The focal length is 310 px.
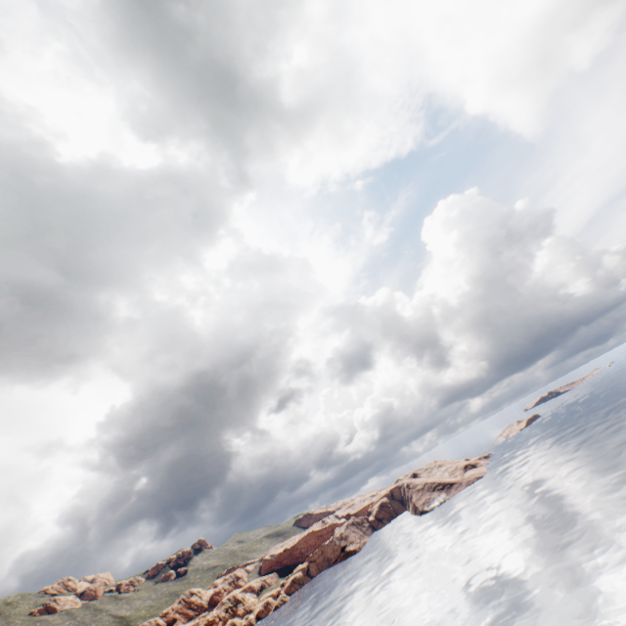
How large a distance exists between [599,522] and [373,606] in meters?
43.5

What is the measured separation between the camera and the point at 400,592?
6106 centimetres

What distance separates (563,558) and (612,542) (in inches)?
250

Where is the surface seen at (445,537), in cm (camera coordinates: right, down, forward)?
(3223, 5460, 7612)

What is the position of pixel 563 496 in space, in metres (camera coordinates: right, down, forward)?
(48.92, 35.76, 61.03)

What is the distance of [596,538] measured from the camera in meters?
42.8

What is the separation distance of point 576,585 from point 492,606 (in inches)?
436

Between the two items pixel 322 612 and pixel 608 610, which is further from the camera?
pixel 322 612

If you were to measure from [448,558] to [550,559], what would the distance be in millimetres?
25707

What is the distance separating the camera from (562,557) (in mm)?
43000

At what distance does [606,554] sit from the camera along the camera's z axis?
3872 cm

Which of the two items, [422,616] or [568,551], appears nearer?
[568,551]

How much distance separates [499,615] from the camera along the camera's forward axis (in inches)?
1534

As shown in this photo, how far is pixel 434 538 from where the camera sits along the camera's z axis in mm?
79750

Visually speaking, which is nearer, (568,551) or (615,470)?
(568,551)

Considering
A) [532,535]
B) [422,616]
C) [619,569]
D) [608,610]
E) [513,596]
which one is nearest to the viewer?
[608,610]

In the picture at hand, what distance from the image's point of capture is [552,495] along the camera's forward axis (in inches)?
2539

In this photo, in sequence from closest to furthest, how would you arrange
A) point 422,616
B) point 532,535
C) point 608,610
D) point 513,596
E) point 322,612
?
1. point 608,610
2. point 513,596
3. point 422,616
4. point 532,535
5. point 322,612

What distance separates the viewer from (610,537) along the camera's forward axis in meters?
41.3

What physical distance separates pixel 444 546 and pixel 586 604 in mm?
44024

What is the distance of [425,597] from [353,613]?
1955 centimetres

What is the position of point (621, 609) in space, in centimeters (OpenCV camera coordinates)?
(2972, 2859, 3014)

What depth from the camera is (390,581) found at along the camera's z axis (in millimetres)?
68875
